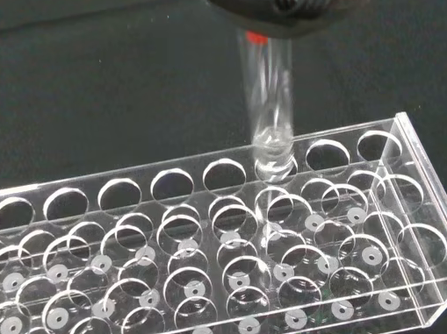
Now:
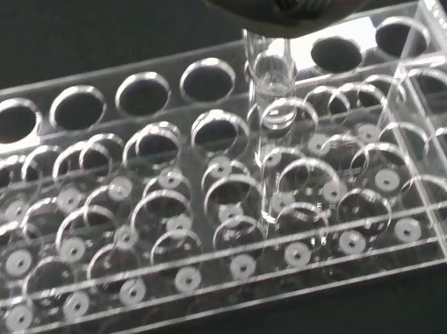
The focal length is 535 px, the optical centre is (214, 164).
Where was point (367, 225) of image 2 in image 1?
[354, 298]
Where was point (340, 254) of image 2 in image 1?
[332, 319]
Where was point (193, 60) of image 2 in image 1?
[212, 160]
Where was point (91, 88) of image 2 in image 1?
[131, 181]
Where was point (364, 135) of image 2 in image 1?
[353, 216]
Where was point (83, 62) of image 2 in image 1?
[115, 142]
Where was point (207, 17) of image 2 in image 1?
[221, 104]
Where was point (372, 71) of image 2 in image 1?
[358, 168]
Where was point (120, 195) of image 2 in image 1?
[146, 262]
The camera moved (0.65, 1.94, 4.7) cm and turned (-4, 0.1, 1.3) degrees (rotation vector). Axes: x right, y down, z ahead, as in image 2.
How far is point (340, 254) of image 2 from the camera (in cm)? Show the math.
Match in image 1: (332, 319)
Lens distortion: small
With the camera's turn undone = (332, 319) rotated by (4, -0.1, -1.3) degrees = (332, 277)
Parallax in y = 277 - 254 = 23 px
Pixels from centre = 277 - 164 = 113 px
Depth = (focal length × move down - pixels from centre × move ahead) / parallax = (535 × 1.94 - 113 × 4.7) / 23 = (1037.9 - 531.1) / 23 = 506.8 / 23 = 22.0 cm
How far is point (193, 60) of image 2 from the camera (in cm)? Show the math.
Match in image 1: (212, 160)
Lens distortion: small
With the camera's turn undone = (212, 160) rotated by (4, -0.1, -1.3) degrees = (211, 123)
Parallax in y = 123 - 60 = 63 px
Pixels from centre = 123 - 164 = -41 px
Depth = (focal length × move down - pixels from centre × move ahead) / parallax = (535 × 1.94 - (-41) × 4.7) / 63 = (1037.9 - (-192.7)) / 63 = 1230.6 / 63 = 19.5 cm
